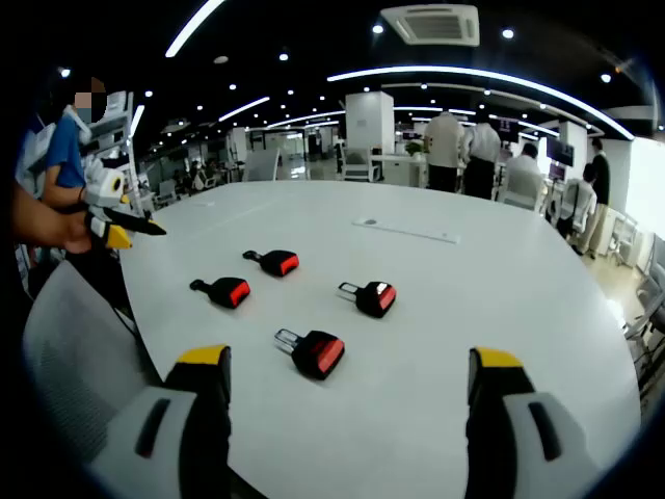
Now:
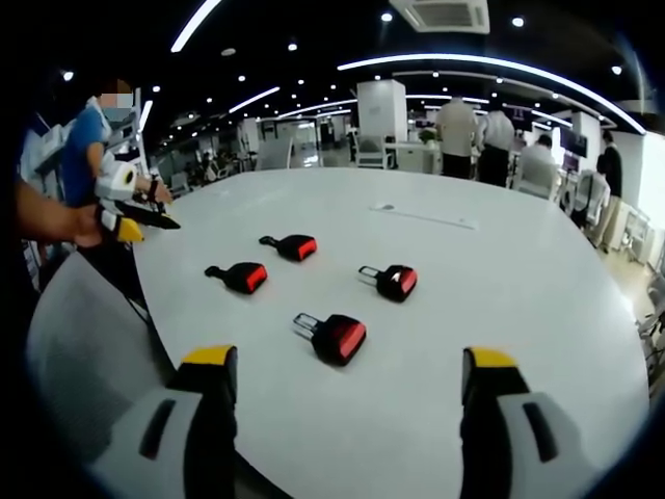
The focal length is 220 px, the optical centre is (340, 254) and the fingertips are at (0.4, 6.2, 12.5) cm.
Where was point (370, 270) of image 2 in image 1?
[350, 287]
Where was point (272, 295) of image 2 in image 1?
[255, 310]
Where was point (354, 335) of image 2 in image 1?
[333, 350]
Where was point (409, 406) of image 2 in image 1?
[389, 419]
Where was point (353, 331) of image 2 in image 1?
[332, 346]
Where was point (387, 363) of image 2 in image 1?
[365, 377]
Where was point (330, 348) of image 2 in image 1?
[309, 363]
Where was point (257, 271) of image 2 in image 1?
[240, 286]
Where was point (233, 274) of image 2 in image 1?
[217, 289]
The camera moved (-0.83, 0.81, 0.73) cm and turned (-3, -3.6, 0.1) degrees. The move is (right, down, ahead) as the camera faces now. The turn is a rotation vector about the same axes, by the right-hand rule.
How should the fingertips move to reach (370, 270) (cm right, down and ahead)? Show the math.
Same point in image 1: (350, 287)
Lens distortion: small
With the camera's turn undone = (350, 287) rotated by (3, 3.6, -0.1) degrees = (364, 275)
Shift in x = 364 − 370 = -6 px, too small to triangulate
Depth by eye ≈ 33.9 cm
Right of the camera = (x − centre x) × depth ÷ focal length = (370 − 340) × 33.9 ÷ 220 = 4.6 cm
Down from the camera = (y − centre y) × depth ÷ focal length = (270 − 254) × 33.9 ÷ 220 = 2.5 cm
Offset = (right, down, depth) − fingertips = (4.6, 2.5, 33.9) − (0.4, 6.2, 12.5) = (4.2, -3.7, 21.4) cm
Between the fingers? no
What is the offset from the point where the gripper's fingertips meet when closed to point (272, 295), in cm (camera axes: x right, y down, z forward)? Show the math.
Same point in image 1: (255, 310)
Lens distortion: small
With the camera's turn undone = (255, 310) rotated by (3, 3.6, -0.1) degrees = (271, 297)
Shift in y = 297 − 295 = 2 px, too small to triangulate
Depth by eye ≈ 32.0 cm
Right of the camera ≈ -10.3 cm
Down from the camera ≈ 6.2 cm
Offset = (right, down, depth) − fingertips = (-10.3, 6.2, 32.0) − (0.4, 6.2, 12.5) = (-10.7, 0.0, 19.5) cm
Between the fingers? no
